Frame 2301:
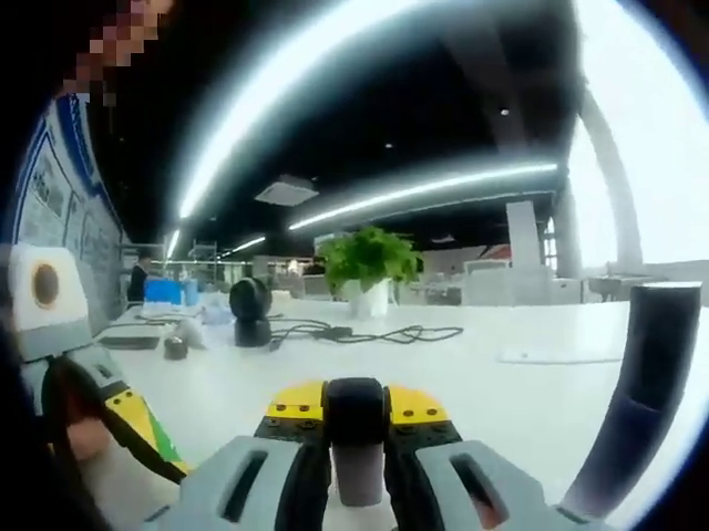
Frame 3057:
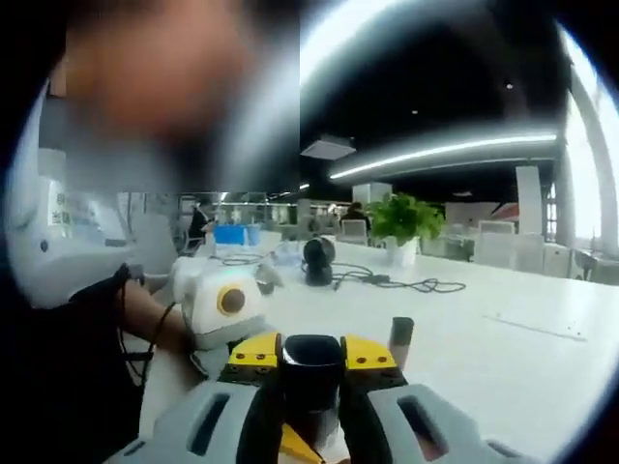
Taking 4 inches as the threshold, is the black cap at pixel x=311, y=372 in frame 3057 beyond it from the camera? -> Nope.
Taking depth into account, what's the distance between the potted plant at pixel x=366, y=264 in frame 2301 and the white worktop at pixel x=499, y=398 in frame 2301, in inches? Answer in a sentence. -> The 3D distance between the potted plant at pixel x=366, y=264 in frame 2301 and the white worktop at pixel x=499, y=398 in frame 2301 comes to 23.7 inches.
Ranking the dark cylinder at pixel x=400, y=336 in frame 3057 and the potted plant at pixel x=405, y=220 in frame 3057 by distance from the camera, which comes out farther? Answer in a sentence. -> Measured from the camera, the farther of the dark cylinder at pixel x=400, y=336 in frame 3057 and the potted plant at pixel x=405, y=220 in frame 3057 is the potted plant.
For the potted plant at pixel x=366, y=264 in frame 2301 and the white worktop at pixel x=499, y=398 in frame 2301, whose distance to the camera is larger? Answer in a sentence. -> Between the potted plant at pixel x=366, y=264 in frame 2301 and the white worktop at pixel x=499, y=398 in frame 2301, the greater distance from the camera belongs to the potted plant.
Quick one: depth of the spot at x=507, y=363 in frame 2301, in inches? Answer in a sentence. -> Measured from the camera, the spot at x=507, y=363 in frame 2301 is 11.0 inches away.
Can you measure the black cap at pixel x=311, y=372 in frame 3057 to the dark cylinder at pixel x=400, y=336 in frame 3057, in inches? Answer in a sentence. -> The 3D distance between the black cap at pixel x=311, y=372 in frame 3057 and the dark cylinder at pixel x=400, y=336 in frame 3057 comes to 6.2 inches.
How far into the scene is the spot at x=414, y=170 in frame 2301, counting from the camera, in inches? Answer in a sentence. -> From where the picture was taken, the spot at x=414, y=170 in frame 2301 is about 139.0 inches away.
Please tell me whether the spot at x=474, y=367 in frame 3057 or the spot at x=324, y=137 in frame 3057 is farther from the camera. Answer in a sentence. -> Looking at the spot at x=474, y=367 in frame 3057 and the spot at x=324, y=137 in frame 3057, the one further back is the spot at x=324, y=137 in frame 3057.
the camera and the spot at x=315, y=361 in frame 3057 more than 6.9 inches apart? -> Nope.
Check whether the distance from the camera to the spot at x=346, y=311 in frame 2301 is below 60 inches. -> Yep.
